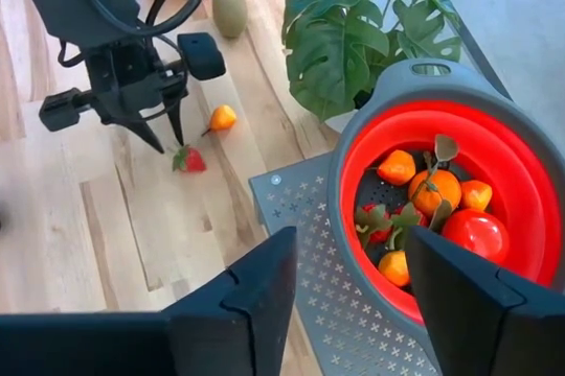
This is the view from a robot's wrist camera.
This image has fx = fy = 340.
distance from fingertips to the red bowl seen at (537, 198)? 24.1 cm.
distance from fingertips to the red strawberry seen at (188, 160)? 38.0 cm.
